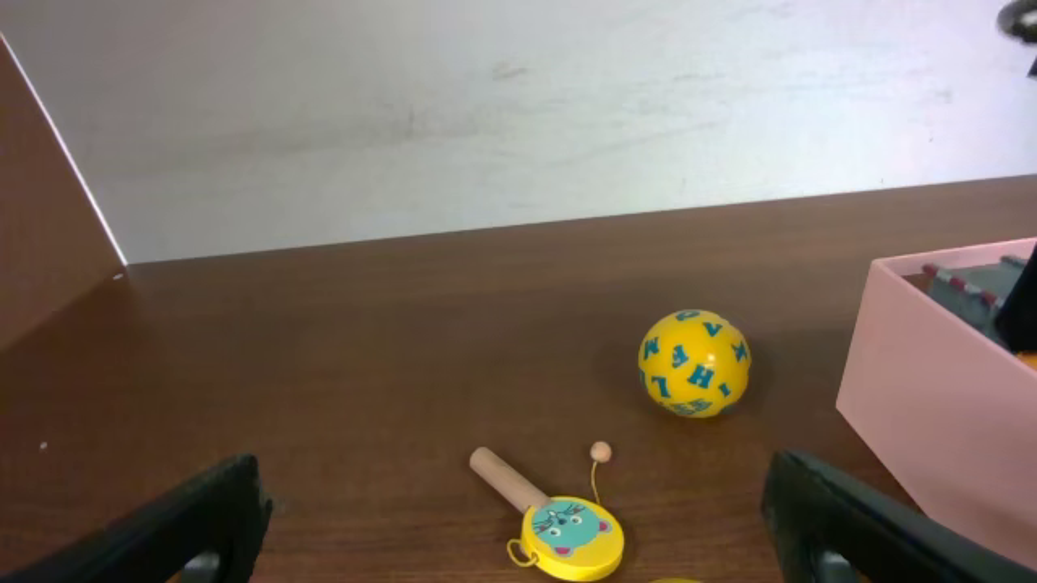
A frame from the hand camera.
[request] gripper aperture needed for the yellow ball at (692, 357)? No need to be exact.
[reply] The yellow ball at (692, 357): about 7 cm.
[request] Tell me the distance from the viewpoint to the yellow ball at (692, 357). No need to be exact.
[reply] Roughly 31 cm.
